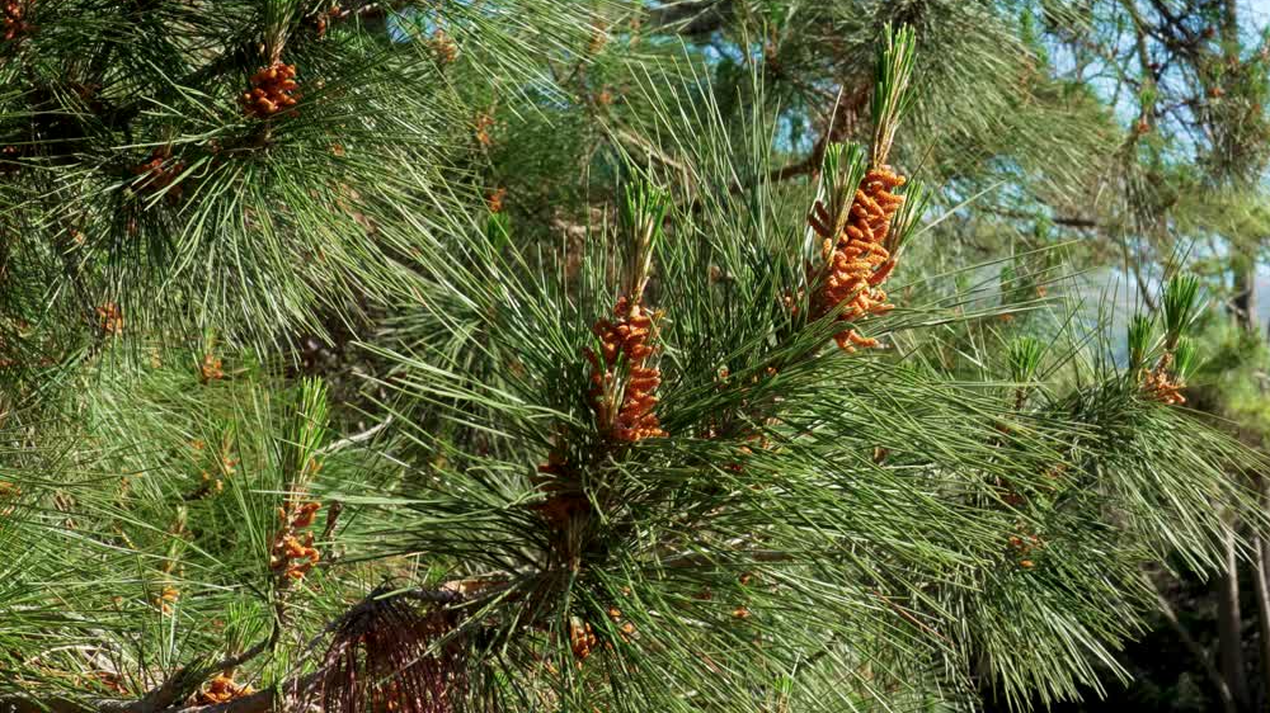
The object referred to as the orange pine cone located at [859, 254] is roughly 7.5cm long.
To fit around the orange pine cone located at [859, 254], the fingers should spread 3.0cm.
